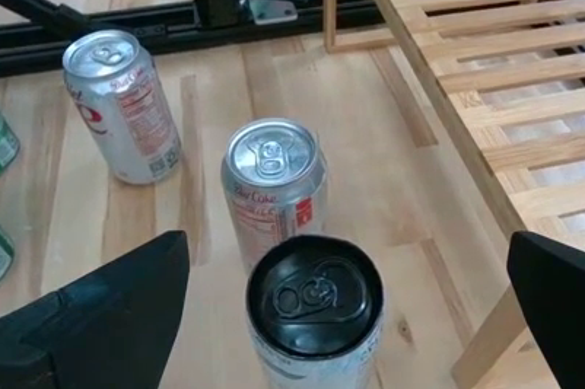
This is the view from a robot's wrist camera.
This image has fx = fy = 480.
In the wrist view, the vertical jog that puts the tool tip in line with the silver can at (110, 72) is 7 mm up.
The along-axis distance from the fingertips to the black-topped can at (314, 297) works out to 62 mm.
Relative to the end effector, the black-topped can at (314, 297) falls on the left.
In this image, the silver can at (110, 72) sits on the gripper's left.
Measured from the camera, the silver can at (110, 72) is 335 mm away.
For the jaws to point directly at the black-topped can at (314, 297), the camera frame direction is down.
